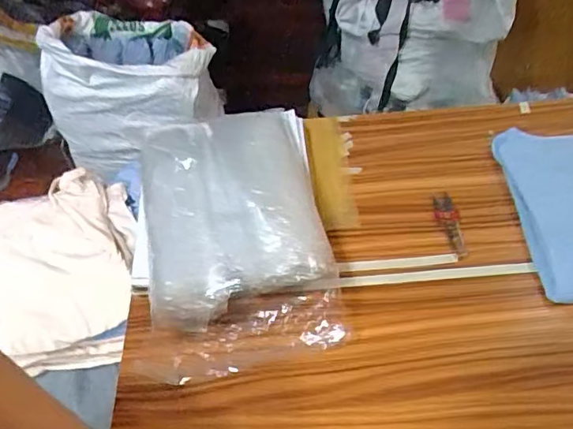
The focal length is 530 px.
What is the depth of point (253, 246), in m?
0.55
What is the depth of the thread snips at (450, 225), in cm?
62.6
